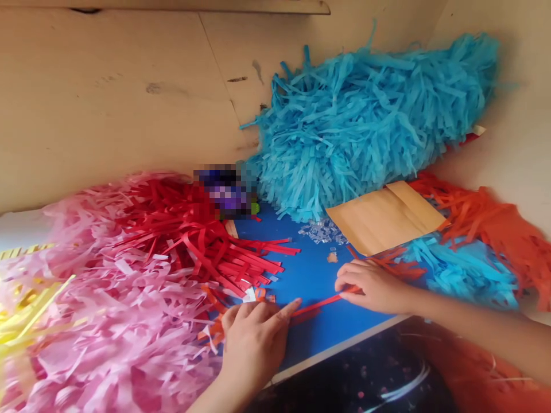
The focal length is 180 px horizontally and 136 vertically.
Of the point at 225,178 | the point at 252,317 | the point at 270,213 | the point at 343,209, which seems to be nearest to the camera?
the point at 252,317

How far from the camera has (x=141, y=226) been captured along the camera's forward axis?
42.8 cm

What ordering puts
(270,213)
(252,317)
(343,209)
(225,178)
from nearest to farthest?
(252,317) < (343,209) < (270,213) < (225,178)

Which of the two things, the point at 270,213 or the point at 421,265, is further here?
the point at 270,213

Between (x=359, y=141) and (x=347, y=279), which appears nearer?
(x=347, y=279)

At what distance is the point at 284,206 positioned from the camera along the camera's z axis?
0.464 metres

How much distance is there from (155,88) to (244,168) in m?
0.268

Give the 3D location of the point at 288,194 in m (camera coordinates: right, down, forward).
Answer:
(0.034, -0.039, 0.445)

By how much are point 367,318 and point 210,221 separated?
395 millimetres

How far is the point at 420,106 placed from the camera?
287 millimetres

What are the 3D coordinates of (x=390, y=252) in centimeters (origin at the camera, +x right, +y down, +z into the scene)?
(23.9, 12.7, 33.9)

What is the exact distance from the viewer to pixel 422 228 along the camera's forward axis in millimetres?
341

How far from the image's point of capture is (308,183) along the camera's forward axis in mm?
404

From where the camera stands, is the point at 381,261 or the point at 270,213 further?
the point at 270,213

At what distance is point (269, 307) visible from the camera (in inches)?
11.61

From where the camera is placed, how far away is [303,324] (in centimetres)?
29.2

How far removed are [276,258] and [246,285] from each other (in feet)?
0.268

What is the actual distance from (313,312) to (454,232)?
0.369 meters

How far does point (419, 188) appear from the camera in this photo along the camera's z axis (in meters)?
0.408

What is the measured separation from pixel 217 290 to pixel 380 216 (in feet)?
1.266

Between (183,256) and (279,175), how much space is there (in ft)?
0.984

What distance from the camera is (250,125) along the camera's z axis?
0.466 m

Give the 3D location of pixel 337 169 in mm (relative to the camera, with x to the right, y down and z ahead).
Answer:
(136, -107, 376)
